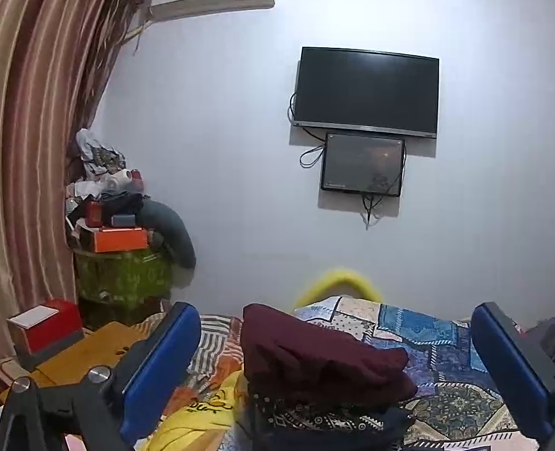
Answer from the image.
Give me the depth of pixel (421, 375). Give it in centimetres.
Looks like 63.2cm.
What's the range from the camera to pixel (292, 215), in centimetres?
About 168.7cm from the camera.
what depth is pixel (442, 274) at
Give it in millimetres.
Approximately 1546mm.
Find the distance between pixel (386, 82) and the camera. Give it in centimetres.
Maybe 143.9cm.
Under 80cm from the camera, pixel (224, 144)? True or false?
false
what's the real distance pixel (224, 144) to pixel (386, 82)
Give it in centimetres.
Roughly 90.7cm in a straight line.
